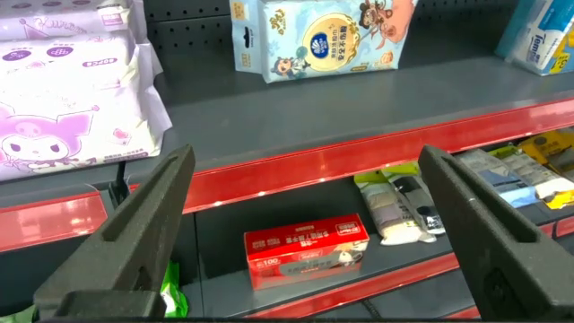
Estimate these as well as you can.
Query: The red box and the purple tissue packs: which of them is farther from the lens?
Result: red box
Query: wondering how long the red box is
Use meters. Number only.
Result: 0.238
